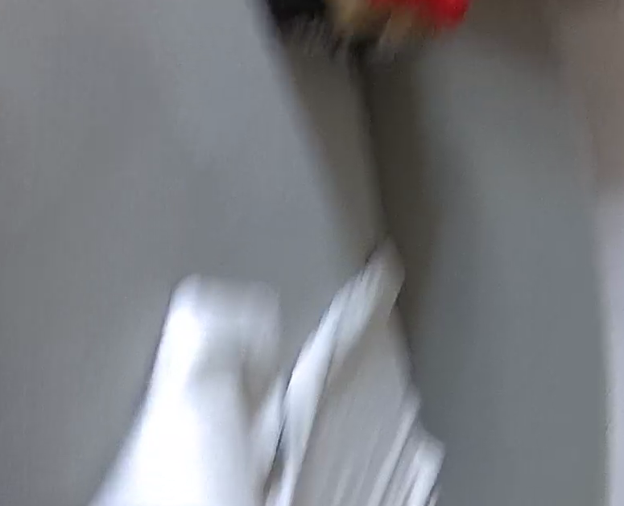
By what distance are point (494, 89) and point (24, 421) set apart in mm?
579

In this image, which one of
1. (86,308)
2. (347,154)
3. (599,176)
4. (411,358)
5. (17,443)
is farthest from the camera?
(599,176)

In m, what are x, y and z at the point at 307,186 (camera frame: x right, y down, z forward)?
(-0.003, -0.044, 0.388)

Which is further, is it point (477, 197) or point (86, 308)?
point (477, 197)

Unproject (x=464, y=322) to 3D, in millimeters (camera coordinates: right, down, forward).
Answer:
(157, 69, 594)

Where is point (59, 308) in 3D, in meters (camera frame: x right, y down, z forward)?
(-0.072, 0.013, 0.159)

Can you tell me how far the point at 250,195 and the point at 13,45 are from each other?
0.528ft

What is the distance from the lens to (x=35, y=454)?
0.453 ft

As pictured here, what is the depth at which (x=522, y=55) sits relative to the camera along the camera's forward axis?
60.9 centimetres

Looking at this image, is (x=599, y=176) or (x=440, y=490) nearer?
(x=440, y=490)

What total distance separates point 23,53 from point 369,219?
39.5 centimetres

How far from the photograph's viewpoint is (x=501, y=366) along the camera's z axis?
0.596 m

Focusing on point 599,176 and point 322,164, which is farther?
point 599,176

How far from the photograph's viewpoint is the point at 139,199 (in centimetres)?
20.9

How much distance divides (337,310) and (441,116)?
0.967ft

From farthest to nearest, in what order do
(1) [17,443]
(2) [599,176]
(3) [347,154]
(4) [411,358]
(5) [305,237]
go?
1. (2) [599,176]
2. (4) [411,358]
3. (3) [347,154]
4. (5) [305,237]
5. (1) [17,443]

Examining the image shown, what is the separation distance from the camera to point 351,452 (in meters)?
0.388

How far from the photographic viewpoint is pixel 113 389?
0.575 ft

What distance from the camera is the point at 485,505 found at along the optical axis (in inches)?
23.46

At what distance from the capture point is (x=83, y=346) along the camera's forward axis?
0.166 metres

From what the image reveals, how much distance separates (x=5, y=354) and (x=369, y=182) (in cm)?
44.2

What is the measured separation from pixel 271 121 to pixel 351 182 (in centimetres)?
16.0

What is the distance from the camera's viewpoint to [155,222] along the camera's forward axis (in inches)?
8.48
